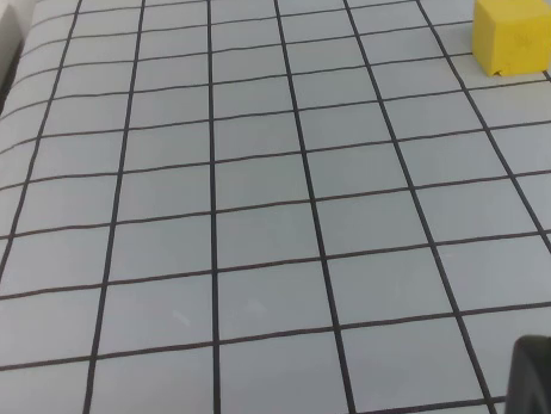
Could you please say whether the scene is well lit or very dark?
The scene is well lit, with the surface clearly visible.

Not the pixel distance, the real one: how far is the spot at [138, 333] from the yellow cube @ [513, 32], in inches? Use a full sentence.
The spot at [138, 333] and the yellow cube @ [513, 32] are 10.5 inches apart.

I want to know how far the spot at [264, 280] is from the camera. Answer in inches. Use a full sentence.
From the viewpoint of this photo, the spot at [264, 280] is 12.6 inches away.

Of the yellow cube @ [513, 32] and the spot at [546, 189], which has the smaller depth? Use a full sentence.
Of the yellow cube @ [513, 32] and the spot at [546, 189], the one in front from the camera's view is the spot at [546, 189].

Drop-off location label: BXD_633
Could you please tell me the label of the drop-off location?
The drop-off location label is BXD_633.

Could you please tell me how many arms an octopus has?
An octopus has eight arms.

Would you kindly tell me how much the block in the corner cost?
Sorry, I can't tell its price.

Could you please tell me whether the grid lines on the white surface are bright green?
No, the grid lines are dark, close to black.

